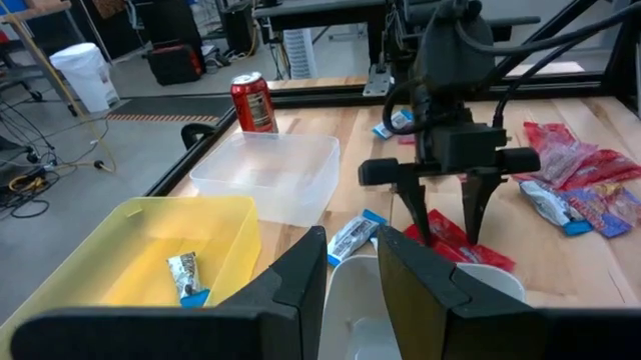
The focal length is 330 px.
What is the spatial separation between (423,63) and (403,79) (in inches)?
14.88

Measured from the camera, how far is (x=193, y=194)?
0.516m

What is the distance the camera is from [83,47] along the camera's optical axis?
3.370 metres

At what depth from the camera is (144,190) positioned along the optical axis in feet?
7.031

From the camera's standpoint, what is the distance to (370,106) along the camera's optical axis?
673mm

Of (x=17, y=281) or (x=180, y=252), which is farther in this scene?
(x=17, y=281)

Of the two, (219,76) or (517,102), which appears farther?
(219,76)

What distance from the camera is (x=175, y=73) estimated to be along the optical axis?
3.838m

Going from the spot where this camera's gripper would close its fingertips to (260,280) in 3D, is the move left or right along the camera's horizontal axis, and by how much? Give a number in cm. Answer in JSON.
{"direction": "left", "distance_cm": 2.3}

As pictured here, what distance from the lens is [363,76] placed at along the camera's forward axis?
2.581 ft

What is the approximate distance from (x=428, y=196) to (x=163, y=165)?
7.743 feet

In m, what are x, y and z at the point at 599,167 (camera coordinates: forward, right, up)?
(0.412, 0.354, 0.020)

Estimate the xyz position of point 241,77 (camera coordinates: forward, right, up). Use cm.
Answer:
(56.5, -14.2, 18.4)

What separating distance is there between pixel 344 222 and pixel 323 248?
33.2cm

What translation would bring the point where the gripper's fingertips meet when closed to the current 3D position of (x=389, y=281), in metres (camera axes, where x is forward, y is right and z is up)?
(-0.017, 0.009, -0.009)

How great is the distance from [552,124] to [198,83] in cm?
394.0

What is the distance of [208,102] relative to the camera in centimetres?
327.8

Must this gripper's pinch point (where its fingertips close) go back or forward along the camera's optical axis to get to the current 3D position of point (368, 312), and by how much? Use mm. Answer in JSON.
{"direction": "forward", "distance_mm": 185}

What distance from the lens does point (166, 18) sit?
3.753m

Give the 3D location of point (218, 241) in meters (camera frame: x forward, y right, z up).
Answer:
(0.421, -0.136, -0.076)

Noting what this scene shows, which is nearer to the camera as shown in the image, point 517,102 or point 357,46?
point 517,102

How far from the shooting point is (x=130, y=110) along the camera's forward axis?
3414mm

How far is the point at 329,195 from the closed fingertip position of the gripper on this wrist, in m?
0.339

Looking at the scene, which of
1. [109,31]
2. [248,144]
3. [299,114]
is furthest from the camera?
[109,31]

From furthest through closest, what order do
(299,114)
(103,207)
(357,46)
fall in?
1. (357,46)
2. (103,207)
3. (299,114)

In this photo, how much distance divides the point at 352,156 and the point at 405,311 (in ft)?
1.516

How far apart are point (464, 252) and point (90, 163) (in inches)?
119.53
